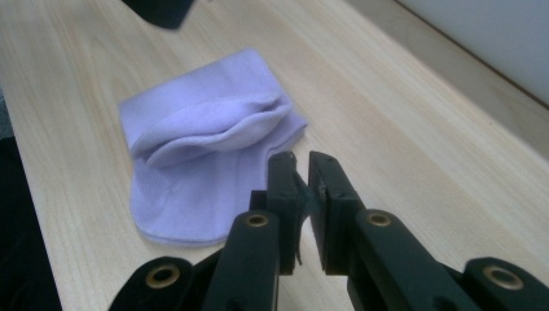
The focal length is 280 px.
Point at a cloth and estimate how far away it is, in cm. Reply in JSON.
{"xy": [209, 123], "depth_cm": 13.5}
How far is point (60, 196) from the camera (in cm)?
15.1
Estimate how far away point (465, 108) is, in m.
0.168
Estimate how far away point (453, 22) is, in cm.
18.0
